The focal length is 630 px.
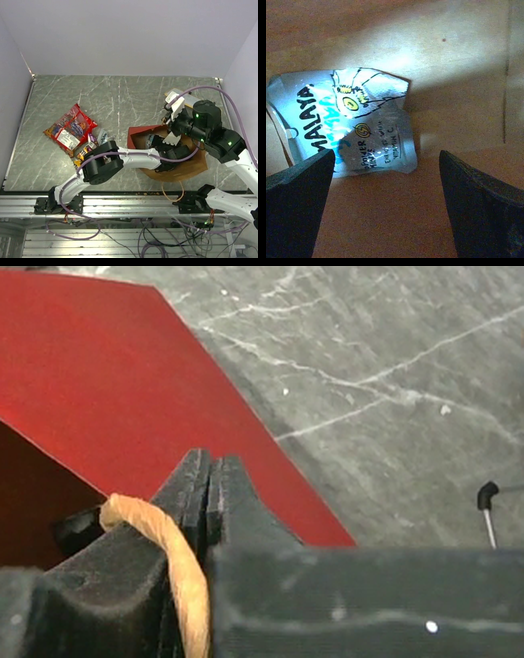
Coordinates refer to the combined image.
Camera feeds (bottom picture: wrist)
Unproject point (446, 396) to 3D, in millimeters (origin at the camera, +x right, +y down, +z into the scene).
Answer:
(155, -56, 534)

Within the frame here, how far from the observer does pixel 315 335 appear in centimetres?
50.7

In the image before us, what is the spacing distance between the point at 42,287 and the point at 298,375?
0.249 m

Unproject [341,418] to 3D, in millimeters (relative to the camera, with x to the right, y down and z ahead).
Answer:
(63, -35, 502)

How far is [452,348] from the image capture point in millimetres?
544

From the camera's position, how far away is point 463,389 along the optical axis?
540mm

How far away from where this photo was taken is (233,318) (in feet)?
1.604

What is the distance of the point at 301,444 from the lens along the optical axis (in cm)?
48.9

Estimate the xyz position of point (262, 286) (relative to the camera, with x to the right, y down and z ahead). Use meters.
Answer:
(0.000, -0.143, 0.501)

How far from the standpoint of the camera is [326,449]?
49.4cm

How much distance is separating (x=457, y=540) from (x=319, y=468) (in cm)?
12.7

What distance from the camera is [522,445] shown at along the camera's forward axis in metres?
0.548

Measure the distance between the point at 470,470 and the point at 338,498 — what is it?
121mm

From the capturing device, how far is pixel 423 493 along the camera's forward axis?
0.512m

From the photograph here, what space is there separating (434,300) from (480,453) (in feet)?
0.455

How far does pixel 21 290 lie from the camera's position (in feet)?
0.875

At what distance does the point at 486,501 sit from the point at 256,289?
0.253 m

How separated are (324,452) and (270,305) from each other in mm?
126
